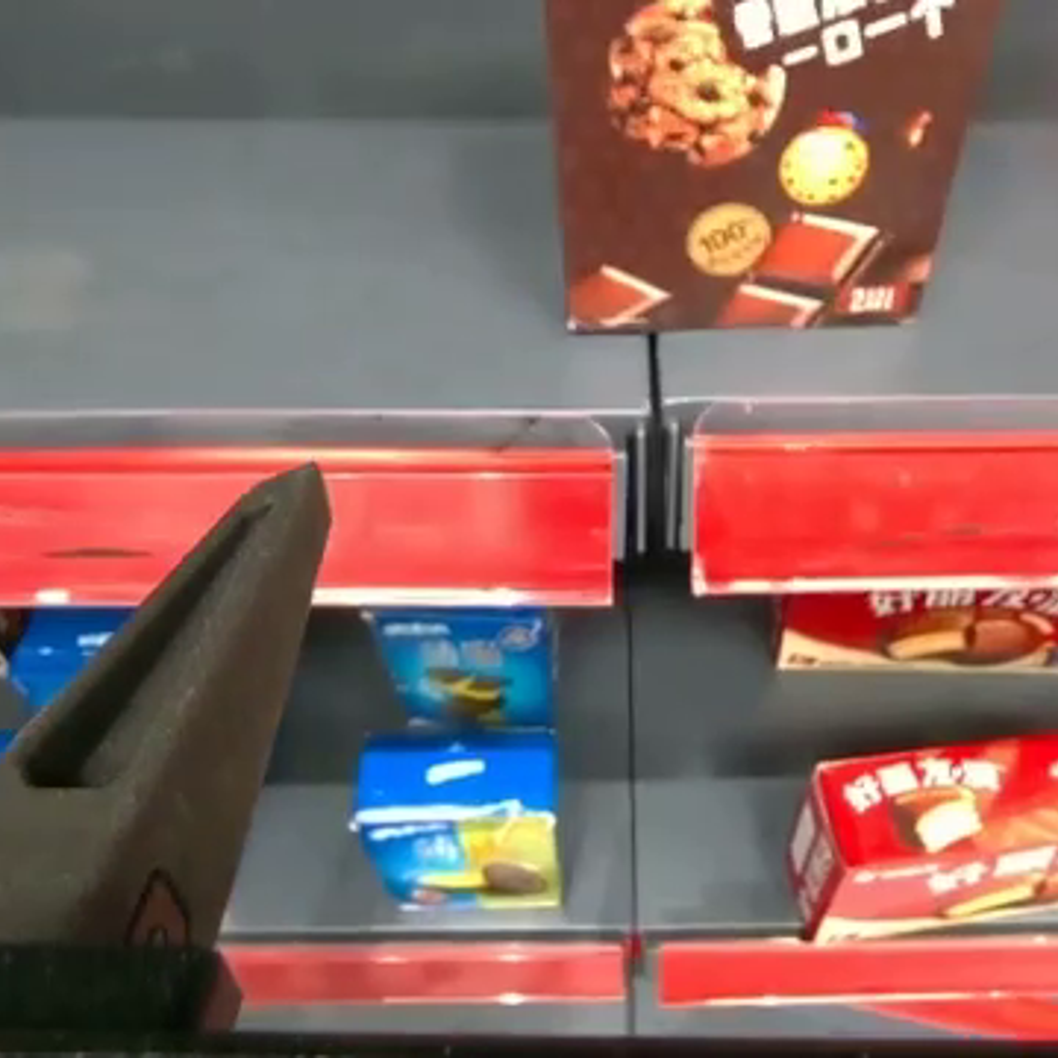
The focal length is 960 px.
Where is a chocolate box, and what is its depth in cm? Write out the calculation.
Pixel: (762, 116)
Endpoints: (559, 166), (956, 166)
Apparent size = 956 − 559 = 397 px
Actual size ≈ 8.9 cm
Distance = focal length × actual size ÷ apparent size = 960 × 8.9 ÷ 397 = 21.5 cm
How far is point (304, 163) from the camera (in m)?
0.299
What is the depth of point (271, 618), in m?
0.102
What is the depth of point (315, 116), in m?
0.316
